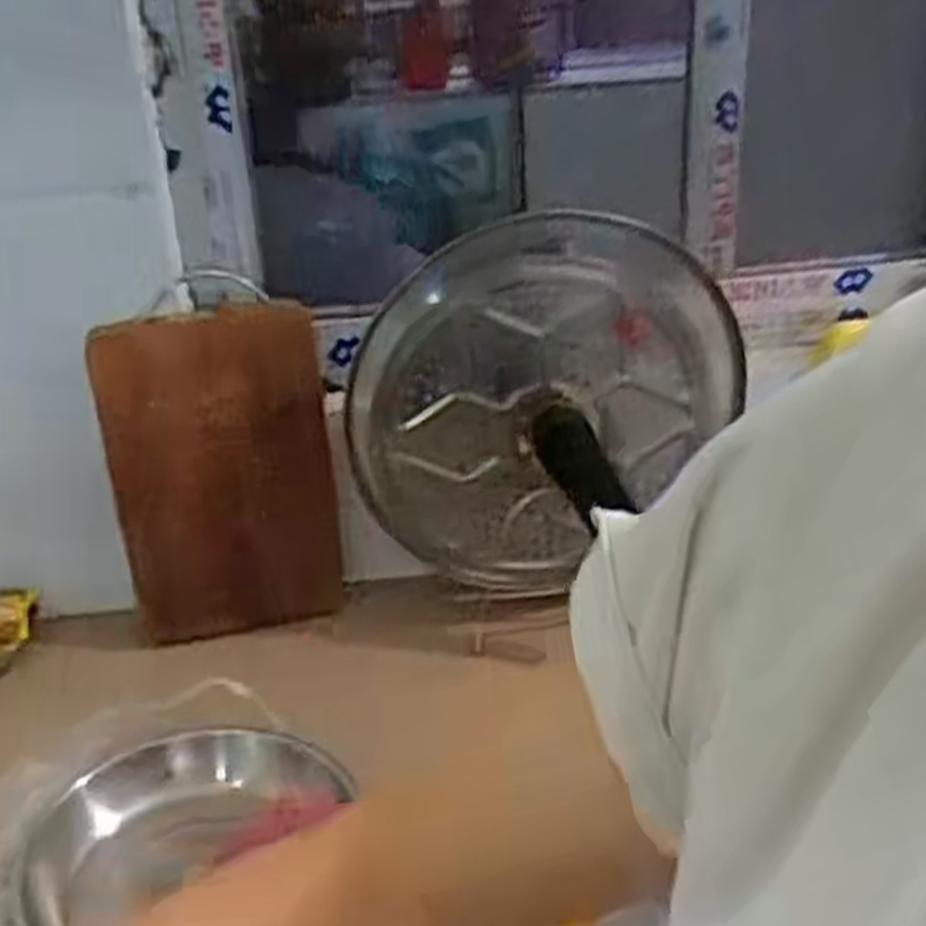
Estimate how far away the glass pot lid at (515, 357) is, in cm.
93.9
